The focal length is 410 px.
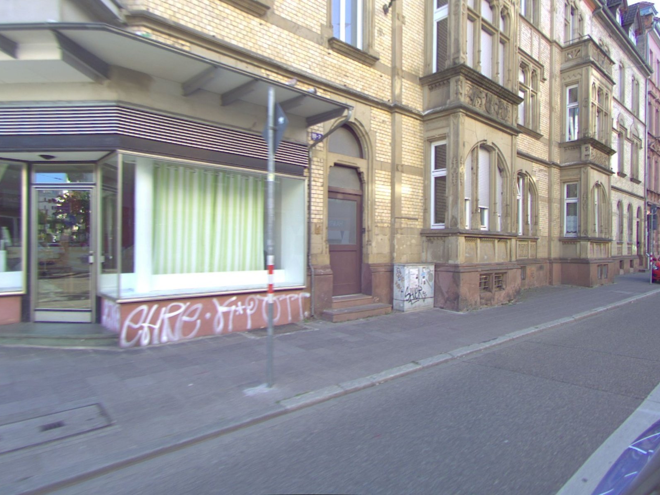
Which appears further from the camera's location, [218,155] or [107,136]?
[218,155]

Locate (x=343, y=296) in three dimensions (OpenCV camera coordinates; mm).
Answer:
(276, 984, 8543)

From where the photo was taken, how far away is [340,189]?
8.79 m

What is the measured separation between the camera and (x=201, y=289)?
20.6 feet

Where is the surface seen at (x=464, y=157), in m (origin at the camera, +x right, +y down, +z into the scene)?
(3.13, -2.02, 9.65)

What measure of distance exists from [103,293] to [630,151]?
28171 millimetres

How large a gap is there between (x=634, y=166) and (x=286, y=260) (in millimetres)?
25923

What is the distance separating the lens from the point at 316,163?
8.05 metres

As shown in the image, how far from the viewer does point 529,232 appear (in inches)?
592

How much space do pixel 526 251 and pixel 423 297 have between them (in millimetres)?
7265

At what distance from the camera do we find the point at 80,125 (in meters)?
5.53

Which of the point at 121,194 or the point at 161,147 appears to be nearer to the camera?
the point at 121,194

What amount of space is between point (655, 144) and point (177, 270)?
107 feet

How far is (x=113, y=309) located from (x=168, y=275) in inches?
37.8

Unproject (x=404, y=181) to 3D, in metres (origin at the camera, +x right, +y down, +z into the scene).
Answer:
(1.75, -1.49, 9.76)

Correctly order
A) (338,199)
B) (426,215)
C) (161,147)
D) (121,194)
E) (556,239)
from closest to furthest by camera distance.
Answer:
(121,194) → (161,147) → (338,199) → (426,215) → (556,239)

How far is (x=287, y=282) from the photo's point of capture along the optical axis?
24.8 feet

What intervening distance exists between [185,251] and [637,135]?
28525 millimetres

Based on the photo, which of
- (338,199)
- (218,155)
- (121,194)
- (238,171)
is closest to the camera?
(121,194)

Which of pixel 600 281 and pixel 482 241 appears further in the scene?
pixel 600 281

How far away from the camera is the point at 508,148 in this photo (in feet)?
37.3

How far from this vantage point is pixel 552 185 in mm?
16212

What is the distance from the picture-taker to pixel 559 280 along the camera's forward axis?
1626cm
